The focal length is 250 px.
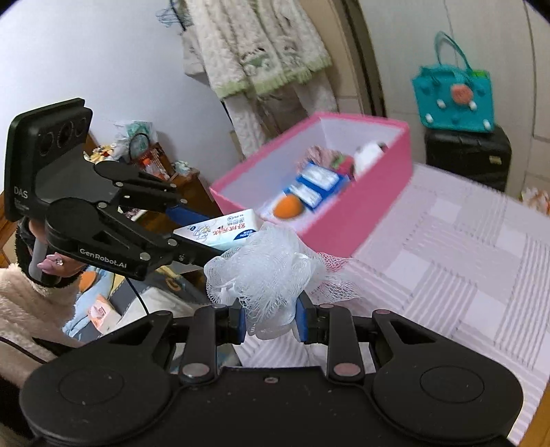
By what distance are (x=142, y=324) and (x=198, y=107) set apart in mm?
1590

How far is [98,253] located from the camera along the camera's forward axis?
0.129m

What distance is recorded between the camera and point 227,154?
1.635 meters

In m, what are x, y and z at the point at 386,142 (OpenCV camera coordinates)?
(0.205, -0.171, 0.397)

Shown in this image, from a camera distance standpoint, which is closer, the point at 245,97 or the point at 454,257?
the point at 454,257

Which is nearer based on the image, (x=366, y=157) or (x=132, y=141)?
(x=366, y=157)

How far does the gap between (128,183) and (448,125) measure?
3.193ft

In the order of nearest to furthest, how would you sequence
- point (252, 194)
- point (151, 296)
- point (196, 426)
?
point (196, 426)
point (252, 194)
point (151, 296)

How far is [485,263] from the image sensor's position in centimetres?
25.5

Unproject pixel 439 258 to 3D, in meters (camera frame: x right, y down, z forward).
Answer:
(0.229, 0.026, 0.292)

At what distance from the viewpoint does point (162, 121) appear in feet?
4.174

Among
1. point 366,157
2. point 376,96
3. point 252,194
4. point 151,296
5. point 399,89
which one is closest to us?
point 366,157

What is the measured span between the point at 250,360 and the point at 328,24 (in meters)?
1.317

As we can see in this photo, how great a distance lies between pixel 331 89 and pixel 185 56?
855 mm

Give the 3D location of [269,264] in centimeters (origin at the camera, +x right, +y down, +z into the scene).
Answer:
(-0.1, 1.3, 13.0)

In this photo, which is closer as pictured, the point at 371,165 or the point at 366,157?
the point at 371,165

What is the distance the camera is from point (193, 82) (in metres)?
1.285

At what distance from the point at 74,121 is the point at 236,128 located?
955mm

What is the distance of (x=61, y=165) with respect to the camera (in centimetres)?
15.5

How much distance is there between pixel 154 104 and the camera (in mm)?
1201

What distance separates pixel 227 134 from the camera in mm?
1571

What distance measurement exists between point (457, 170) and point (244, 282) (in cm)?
96.5

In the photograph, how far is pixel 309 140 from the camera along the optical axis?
491mm
